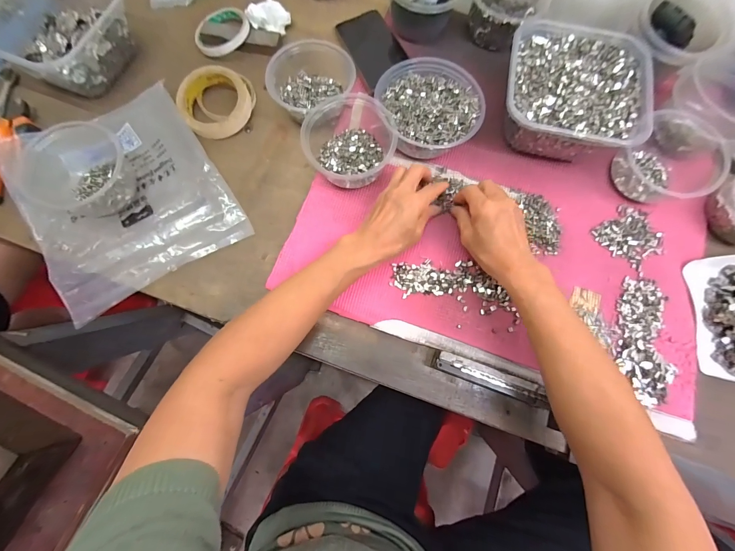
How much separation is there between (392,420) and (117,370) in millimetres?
972

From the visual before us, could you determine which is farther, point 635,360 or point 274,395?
point 274,395

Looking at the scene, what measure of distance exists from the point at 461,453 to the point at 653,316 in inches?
30.76

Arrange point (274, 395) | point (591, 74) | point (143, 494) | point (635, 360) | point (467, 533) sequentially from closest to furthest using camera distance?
point (143, 494) < point (635, 360) < point (591, 74) < point (467, 533) < point (274, 395)

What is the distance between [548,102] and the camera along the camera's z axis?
0.39 m

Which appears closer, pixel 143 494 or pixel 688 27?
pixel 143 494

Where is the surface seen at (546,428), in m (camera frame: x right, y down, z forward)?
(0.202, 0.173, 0.352)

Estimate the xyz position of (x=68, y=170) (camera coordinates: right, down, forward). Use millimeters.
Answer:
(-404, -141, 421)

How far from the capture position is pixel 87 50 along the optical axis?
412mm

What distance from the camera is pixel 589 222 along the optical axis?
419 millimetres

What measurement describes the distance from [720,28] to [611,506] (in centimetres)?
58.9

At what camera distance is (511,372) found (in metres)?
0.37

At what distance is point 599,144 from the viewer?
372 mm

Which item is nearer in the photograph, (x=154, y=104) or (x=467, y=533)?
(x=154, y=104)

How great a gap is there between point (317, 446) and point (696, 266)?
612mm

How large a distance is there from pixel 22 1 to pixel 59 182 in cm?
32.7

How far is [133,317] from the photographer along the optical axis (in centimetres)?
70.6

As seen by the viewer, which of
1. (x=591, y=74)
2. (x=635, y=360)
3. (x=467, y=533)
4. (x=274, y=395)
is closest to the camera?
(x=635, y=360)

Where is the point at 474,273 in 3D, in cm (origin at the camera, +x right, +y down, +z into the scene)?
(13.6, -0.2, 39.5)

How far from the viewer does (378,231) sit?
354 millimetres

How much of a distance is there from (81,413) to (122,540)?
0.30 m

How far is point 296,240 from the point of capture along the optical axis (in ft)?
1.32

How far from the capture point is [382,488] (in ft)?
1.71
